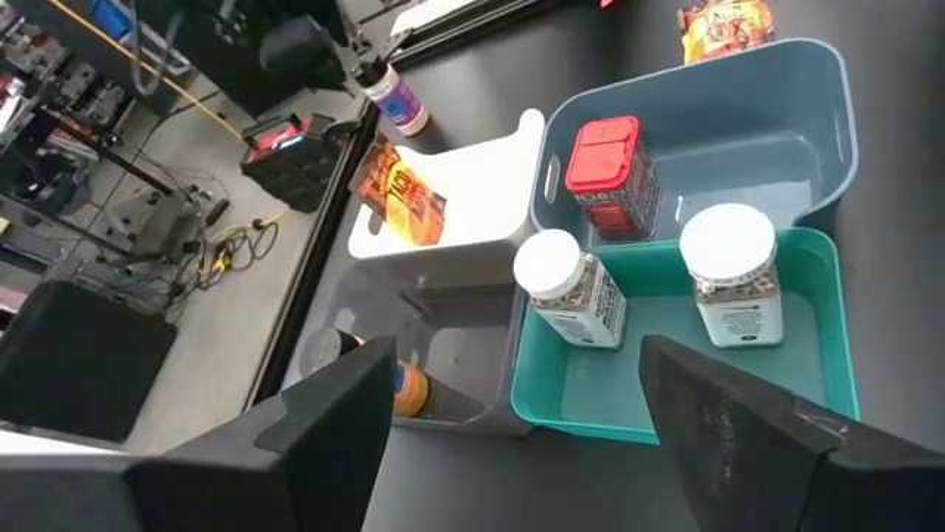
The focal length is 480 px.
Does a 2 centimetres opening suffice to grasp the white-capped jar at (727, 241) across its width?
no
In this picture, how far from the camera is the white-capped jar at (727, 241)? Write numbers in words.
twenty-five centimetres
